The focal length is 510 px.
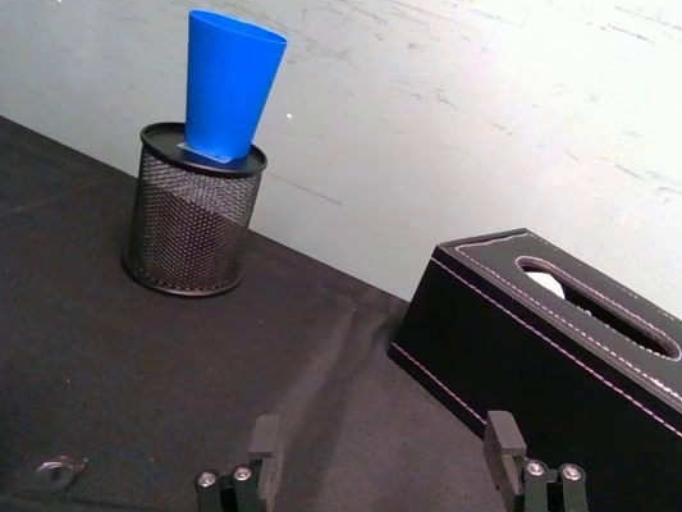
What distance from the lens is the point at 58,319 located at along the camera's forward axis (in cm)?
29.9

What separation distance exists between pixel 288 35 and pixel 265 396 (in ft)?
1.71

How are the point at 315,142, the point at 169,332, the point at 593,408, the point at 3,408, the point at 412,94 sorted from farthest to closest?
the point at 315,142 → the point at 412,94 → the point at 169,332 → the point at 593,408 → the point at 3,408

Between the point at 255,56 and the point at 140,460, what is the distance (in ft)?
0.77

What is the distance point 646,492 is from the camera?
25.1cm

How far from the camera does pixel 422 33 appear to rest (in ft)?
1.97

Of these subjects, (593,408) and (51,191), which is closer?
(593,408)

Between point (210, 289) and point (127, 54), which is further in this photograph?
point (127, 54)

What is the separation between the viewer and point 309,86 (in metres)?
0.68

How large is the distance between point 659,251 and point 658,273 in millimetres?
28

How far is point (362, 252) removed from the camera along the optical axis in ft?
2.41

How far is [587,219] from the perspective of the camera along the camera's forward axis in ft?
1.99

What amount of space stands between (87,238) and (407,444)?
276 millimetres

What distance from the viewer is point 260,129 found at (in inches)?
28.51

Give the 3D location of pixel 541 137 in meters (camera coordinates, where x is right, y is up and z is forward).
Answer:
(0.237, 0.140, 0.593)

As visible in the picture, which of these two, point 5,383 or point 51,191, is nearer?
point 5,383

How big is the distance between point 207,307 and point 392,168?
39.0 centimetres

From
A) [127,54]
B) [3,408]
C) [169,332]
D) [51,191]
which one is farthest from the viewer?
[127,54]

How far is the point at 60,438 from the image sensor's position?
0.23 meters

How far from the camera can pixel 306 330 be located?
361 millimetres

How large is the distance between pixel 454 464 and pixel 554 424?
6.1 centimetres

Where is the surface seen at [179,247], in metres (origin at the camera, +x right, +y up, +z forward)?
(-0.107, 0.005, 0.337)

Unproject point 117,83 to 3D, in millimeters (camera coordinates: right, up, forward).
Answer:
(-346, 266, 784)
